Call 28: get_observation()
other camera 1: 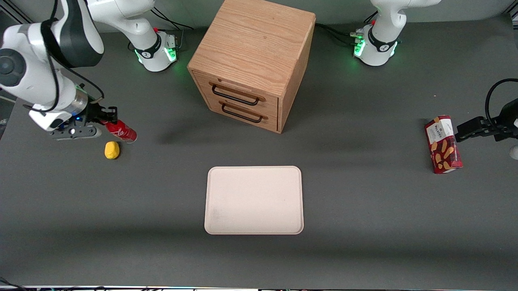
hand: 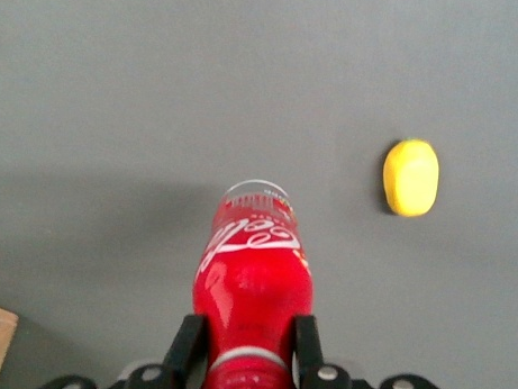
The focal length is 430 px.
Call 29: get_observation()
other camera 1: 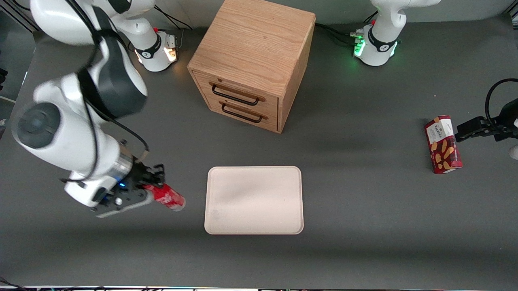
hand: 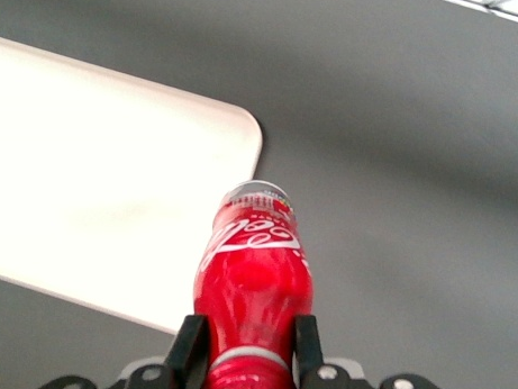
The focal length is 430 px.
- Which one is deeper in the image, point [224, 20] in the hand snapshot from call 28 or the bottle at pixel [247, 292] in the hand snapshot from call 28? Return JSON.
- {"answer": "point [224, 20] in the hand snapshot from call 28"}
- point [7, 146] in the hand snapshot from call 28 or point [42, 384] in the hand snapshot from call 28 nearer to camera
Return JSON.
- {"answer": "point [7, 146] in the hand snapshot from call 28"}
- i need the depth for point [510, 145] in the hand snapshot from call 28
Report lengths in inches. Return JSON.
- {"answer_in": 18.4}
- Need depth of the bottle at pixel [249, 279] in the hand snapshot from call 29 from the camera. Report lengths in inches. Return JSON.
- {"answer_in": 6.1}
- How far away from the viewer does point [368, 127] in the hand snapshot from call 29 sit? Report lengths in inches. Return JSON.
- {"answer_in": 19.1}
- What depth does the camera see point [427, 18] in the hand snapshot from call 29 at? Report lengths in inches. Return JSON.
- {"answer_in": 18.8}
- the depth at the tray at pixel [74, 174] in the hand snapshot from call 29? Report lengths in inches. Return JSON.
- {"answer_in": 19.9}
